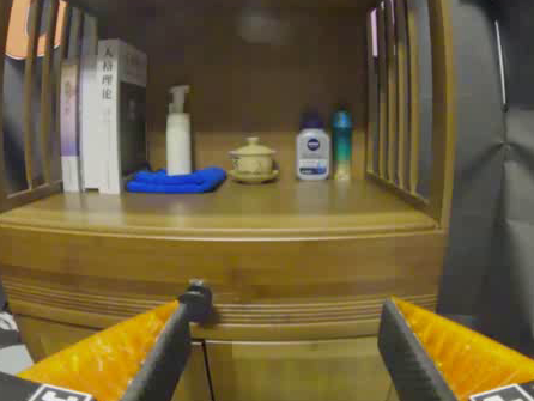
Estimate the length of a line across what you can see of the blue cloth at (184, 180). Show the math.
Actual size ≈ 15.5 cm
Edge pixels: (128, 183), (224, 178)
Size in pixels = sqrt((224 - 128)^2 + (183 - 178)^2) = 96 px
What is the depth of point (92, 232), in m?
0.37
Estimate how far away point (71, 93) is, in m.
0.53
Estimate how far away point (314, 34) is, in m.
0.71
